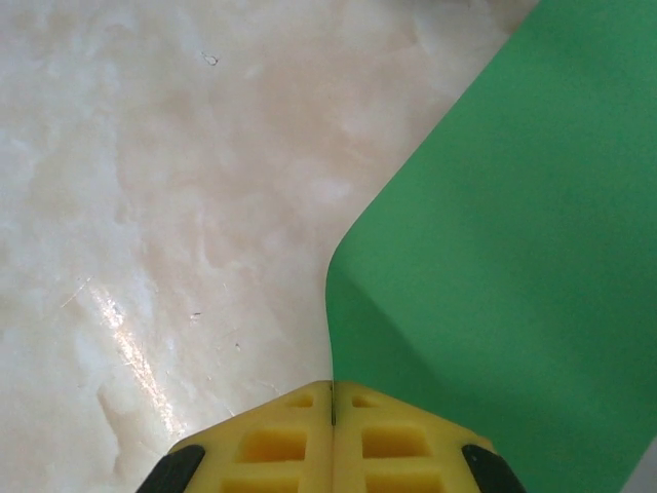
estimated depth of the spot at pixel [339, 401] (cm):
8.0
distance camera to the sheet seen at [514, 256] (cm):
12.1
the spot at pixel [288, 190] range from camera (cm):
13.6
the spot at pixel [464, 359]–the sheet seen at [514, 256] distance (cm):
3.5
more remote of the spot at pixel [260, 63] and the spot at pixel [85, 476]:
spot at pixel [260, 63]
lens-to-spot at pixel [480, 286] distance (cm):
12.1
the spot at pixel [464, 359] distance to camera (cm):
11.7
